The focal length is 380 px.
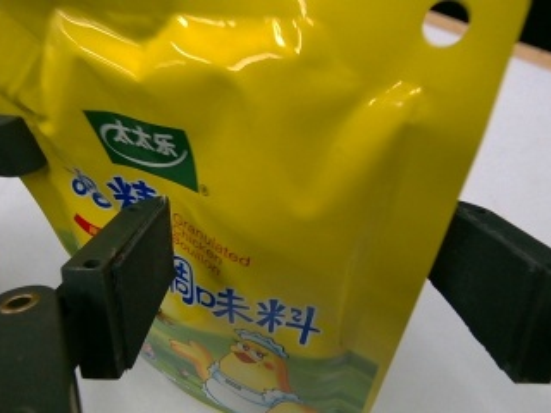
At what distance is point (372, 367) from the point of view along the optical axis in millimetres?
100

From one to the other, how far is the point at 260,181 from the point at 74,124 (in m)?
0.068

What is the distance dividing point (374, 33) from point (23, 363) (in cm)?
7.8

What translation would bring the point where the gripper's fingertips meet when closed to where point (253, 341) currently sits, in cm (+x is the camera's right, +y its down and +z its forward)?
(-1.4, 3.9, 1.3)

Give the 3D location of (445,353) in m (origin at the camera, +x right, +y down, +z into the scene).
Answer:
(0.092, 0.080, 0.203)

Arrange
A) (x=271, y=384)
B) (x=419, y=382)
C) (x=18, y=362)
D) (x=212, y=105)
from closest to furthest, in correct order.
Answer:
(x=18, y=362)
(x=212, y=105)
(x=271, y=384)
(x=419, y=382)

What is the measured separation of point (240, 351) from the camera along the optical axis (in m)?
0.139

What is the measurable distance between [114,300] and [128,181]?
4.3cm

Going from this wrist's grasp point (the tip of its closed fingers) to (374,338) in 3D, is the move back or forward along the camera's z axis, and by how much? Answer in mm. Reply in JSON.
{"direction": "back", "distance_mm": 20}

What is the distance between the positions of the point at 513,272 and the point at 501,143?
0.270 metres

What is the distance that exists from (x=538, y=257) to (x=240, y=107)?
6.2cm

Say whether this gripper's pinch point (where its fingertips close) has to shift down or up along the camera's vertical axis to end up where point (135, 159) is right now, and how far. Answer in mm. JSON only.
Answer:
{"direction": "up", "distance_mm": 18}

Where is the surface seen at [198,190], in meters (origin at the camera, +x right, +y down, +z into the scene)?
(-0.017, -0.004, 0.085)

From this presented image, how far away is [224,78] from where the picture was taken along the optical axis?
0.067m

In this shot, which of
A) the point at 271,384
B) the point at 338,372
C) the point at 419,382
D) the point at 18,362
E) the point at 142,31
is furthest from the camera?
the point at 419,382

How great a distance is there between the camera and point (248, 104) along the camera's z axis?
0.222ft

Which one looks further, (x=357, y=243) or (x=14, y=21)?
(x=14, y=21)

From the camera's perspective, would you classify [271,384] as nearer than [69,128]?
No

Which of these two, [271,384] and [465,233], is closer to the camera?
[465,233]

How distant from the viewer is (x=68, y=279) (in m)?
0.064

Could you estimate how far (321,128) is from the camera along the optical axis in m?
0.066

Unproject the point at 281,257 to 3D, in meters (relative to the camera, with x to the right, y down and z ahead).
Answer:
(0.001, 0.012, 0.088)

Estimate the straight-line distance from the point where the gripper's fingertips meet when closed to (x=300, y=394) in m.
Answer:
0.066

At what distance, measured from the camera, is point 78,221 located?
0.475 ft

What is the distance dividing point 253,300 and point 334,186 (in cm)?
3.8

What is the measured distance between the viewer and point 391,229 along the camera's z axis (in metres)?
0.072

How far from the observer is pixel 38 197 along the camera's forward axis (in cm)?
14.5
